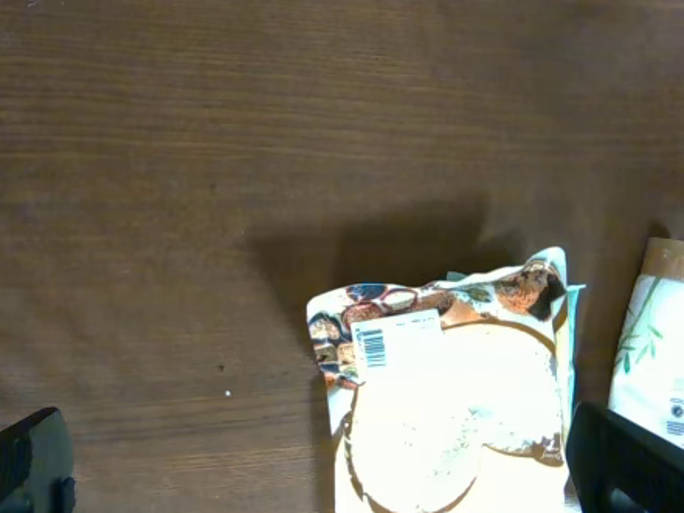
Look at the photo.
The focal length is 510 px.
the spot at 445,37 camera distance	31 centimetres
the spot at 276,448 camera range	31 centimetres
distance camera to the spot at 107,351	28 centimetres
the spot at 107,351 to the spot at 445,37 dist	28 centimetres
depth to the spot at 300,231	30 centimetres
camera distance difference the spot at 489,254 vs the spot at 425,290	5 centimetres
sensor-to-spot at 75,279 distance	28 centimetres
